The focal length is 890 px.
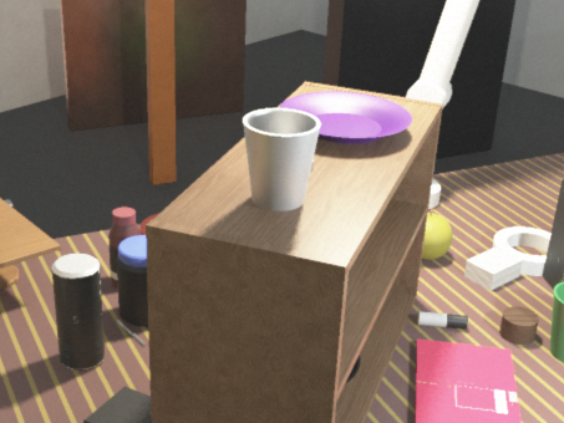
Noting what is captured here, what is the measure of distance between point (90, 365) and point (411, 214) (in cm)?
44.0

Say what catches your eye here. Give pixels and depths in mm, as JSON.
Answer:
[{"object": "plate", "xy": [351, 116], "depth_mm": 1050}, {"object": "book", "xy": [466, 392], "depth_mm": 1041}]

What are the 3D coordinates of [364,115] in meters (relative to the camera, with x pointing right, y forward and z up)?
(0.097, 1.053, 0.114)

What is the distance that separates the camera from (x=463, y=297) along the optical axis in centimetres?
125.2

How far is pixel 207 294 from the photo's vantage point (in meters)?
0.794

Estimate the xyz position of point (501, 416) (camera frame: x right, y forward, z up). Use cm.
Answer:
(25.0, 100.4, -23.4)

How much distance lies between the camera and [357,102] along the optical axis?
42.06 inches

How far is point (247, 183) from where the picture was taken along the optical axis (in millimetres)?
875

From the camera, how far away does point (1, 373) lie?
105.4cm

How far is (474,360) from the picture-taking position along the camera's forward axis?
1101 mm

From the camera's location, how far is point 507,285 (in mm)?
1289

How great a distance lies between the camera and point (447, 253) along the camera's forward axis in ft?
4.495
